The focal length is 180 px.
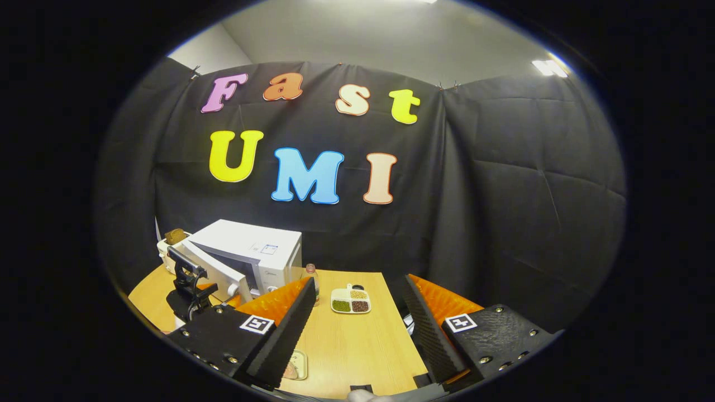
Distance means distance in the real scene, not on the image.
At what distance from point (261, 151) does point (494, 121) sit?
3.714 feet

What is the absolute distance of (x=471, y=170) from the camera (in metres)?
0.687

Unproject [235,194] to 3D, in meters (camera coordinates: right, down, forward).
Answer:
(-0.656, -0.063, 0.790)

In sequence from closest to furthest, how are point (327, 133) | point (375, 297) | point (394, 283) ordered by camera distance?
1. point (375, 297)
2. point (327, 133)
3. point (394, 283)

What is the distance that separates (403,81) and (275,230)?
122.2cm

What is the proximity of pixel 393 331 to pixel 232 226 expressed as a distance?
0.781 metres

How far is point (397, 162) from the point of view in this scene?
94.4 cm

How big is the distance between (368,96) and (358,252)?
3.325 ft

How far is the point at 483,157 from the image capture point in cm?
61.4

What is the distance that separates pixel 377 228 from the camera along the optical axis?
0.980 metres

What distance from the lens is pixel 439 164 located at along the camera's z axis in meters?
0.919

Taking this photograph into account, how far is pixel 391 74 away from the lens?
0.848 meters

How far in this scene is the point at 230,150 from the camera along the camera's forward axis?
0.738 metres

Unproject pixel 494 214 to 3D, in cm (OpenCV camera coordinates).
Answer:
(53.8, 4.1, 56.0)

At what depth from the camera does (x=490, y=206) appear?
0.581m

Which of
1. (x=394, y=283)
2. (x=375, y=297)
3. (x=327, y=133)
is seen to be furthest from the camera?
(x=394, y=283)

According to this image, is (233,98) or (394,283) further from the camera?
(394,283)

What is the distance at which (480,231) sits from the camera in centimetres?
63.3

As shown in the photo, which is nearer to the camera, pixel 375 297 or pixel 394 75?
pixel 375 297

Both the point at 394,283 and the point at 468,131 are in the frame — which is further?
the point at 394,283

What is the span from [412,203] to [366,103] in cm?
70.7

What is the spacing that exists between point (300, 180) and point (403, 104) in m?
0.784

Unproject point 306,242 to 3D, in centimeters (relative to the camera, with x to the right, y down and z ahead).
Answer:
(-27.9, 22.6, 91.9)
